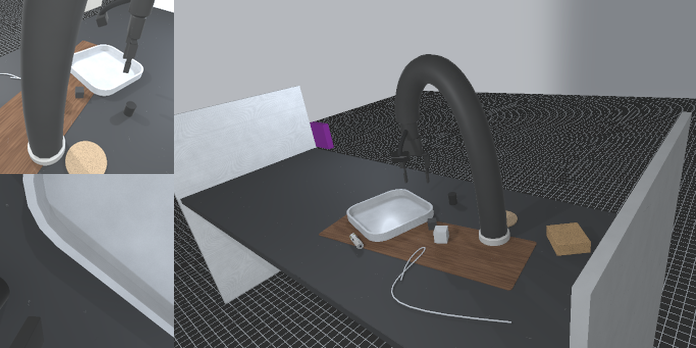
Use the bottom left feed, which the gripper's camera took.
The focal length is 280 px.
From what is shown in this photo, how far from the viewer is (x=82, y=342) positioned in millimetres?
279

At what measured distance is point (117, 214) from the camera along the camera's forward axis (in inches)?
8.59

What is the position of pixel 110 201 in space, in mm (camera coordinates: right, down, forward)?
(19, -46, 215)

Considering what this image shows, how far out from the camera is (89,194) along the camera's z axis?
8.46 inches

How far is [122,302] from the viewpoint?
0.255 m

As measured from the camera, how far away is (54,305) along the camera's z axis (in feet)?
0.867

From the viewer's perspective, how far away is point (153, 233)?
22.1 centimetres

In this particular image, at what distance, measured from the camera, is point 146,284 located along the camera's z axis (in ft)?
0.785

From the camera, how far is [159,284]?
23.8 centimetres

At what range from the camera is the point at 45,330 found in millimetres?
277
